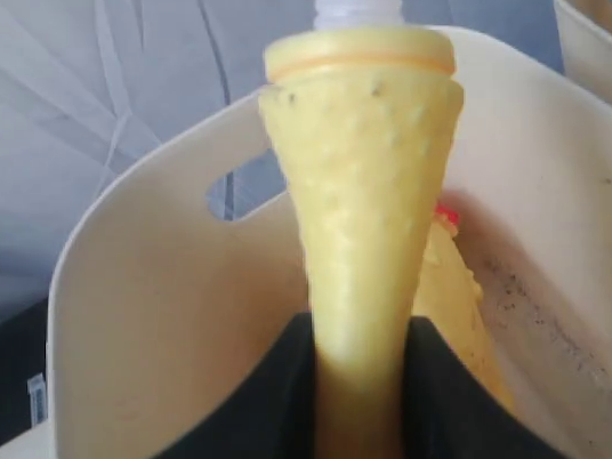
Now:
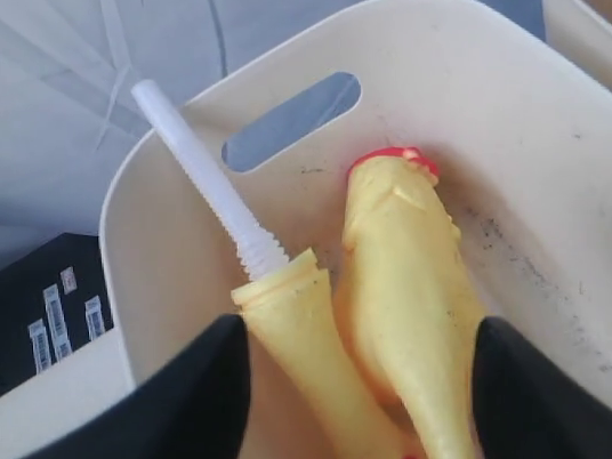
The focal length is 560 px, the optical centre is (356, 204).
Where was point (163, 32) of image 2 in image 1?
[165, 77]
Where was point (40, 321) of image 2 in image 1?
[40, 376]
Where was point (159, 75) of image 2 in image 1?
[161, 122]
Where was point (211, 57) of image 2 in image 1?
[216, 103]
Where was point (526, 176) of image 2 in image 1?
[551, 227]
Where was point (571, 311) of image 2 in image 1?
[608, 384]
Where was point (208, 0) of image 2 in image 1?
[211, 44]
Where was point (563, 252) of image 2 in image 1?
[597, 316]
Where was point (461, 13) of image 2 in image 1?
[470, 44]
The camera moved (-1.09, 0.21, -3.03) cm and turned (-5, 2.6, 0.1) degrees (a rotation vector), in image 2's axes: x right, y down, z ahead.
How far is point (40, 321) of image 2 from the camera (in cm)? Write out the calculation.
Same point in image 1: (40, 376)
Lens distortion: small
Without the rotation = (40, 376) rotated by (5, -2.6, -0.1) degrees = (14, 328)
Shift in x = 14 - 40 = -26 px
Pixels from centre = 14 - 356 = -342 px
Depth = (focal length · move right - pixels from centre · move ahead) / shift = (560 · (-1.09) - (-342) · (-3.03)) / (-26) = (-610.4 - 1036.26) / (-26) = -1646.66 / (-26) = 63.3 cm
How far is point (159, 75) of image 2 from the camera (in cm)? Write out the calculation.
Same point in image 1: (161, 122)
Lens distortion: small
Without the rotation = (161, 122) rotated by (5, -2.6, -0.1) degrees = (128, 70)
Shift in x = 128 - 159 = -31 px
Pixels from centre = 128 - 356 = -228 px
Depth = (focal length · move right - pixels from centre · move ahead) / shift = (560 · (-1.09) - (-228) · (-3.03)) / (-31) = (-610.4 - 690.84) / (-31) = -1301.24 / (-31) = 42.0 cm
